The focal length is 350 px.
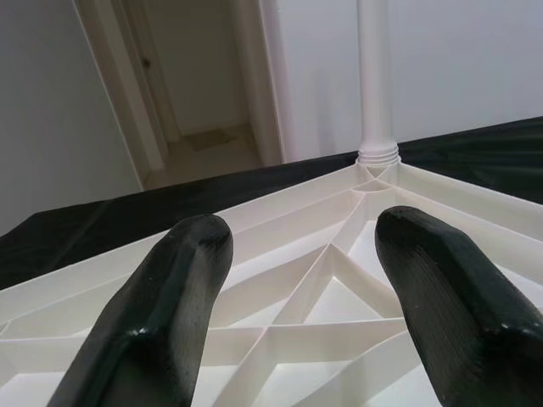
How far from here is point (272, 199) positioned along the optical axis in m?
0.382

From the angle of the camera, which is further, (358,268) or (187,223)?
(358,268)

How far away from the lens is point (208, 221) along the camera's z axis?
9.0 centimetres

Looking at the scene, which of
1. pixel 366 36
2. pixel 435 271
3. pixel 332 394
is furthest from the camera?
pixel 366 36

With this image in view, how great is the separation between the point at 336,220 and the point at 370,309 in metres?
0.131

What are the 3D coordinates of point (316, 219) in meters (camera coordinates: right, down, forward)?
(0.045, 0.017, 0.368)

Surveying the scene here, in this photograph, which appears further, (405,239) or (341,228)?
(341,228)

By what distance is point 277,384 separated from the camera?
0.209 meters

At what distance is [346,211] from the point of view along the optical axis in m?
0.378

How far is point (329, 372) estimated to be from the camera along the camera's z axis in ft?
0.696

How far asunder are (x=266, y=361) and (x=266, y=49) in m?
0.612

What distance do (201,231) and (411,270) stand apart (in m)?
0.051

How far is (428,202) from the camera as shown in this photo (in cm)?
36.5

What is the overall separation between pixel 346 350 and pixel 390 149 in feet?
0.874

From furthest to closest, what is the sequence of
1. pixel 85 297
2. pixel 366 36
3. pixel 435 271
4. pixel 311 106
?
pixel 311 106 > pixel 366 36 > pixel 85 297 > pixel 435 271

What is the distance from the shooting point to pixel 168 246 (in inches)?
2.94

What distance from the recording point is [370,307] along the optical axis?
0.259 m

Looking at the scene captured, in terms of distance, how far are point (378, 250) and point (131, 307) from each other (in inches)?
2.75

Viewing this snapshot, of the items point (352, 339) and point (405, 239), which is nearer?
point (405, 239)

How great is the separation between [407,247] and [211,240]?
47 millimetres

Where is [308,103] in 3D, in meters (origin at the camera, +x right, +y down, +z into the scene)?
(0.068, -0.198, 0.689)

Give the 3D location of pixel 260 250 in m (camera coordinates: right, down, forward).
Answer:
(-0.013, 0.046, 0.340)

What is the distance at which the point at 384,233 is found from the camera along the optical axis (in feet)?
0.316
